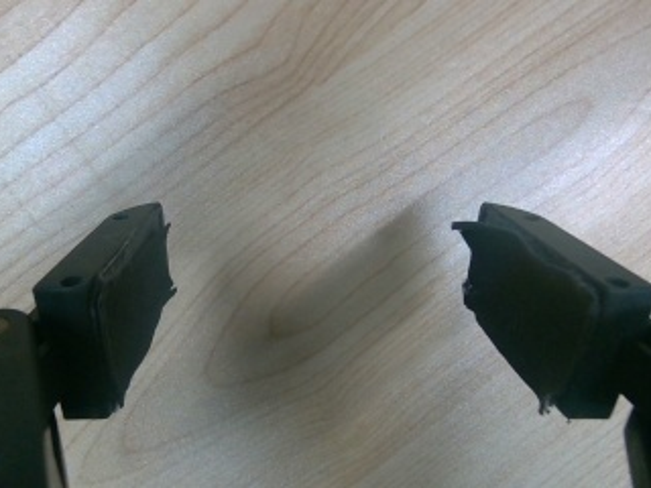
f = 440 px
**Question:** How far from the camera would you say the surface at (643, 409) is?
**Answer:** I'd estimate 7.0 cm.

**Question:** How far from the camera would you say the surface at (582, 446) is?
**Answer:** I'd estimate 12.5 cm.

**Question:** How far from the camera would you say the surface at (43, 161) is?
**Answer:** I'd estimate 11.2 cm.

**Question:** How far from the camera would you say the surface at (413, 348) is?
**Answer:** I'd estimate 12.1 cm.

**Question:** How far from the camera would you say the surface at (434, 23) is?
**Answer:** I'd estimate 12.0 cm.

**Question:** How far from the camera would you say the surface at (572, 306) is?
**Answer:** I'd estimate 7.5 cm.

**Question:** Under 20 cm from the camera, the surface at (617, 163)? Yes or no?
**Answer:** Yes.

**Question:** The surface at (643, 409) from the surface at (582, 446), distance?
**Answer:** Approximately 6.7 cm.

